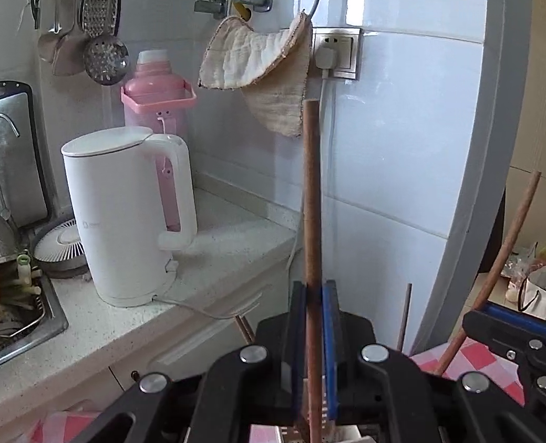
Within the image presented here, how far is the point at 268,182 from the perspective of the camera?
2.289 feet

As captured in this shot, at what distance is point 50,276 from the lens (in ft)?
1.67

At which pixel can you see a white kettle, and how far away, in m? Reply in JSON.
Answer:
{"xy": [122, 213], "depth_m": 0.410}

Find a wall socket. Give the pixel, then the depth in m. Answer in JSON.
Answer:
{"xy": [342, 50], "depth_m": 0.461}

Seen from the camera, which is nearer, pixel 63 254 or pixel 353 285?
pixel 63 254

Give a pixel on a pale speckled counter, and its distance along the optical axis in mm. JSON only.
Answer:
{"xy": [222, 245], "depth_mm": 628}

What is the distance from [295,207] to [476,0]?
0.51m

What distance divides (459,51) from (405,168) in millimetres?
199

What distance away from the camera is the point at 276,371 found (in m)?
0.08

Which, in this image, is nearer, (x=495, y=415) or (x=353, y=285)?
(x=495, y=415)

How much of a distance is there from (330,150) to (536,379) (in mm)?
508

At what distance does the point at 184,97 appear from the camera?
550 millimetres

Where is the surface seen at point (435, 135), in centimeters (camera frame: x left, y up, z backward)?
(-23.3, 12.5, -41.5)

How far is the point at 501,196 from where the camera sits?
1.789 ft

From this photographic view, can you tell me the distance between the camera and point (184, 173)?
42.2 centimetres

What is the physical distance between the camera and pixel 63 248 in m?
0.53

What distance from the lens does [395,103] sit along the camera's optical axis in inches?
17.36

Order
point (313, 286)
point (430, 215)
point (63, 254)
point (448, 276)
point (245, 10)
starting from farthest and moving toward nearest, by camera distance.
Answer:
1. point (448, 276)
2. point (245, 10)
3. point (63, 254)
4. point (430, 215)
5. point (313, 286)

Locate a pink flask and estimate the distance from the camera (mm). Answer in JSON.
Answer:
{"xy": [158, 87], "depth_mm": 531}

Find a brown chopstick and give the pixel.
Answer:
(311, 234)

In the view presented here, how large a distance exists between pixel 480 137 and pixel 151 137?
19.62 inches

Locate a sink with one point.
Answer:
(27, 324)

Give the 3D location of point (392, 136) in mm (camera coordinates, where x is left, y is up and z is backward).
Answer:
(-182, 132, -465)
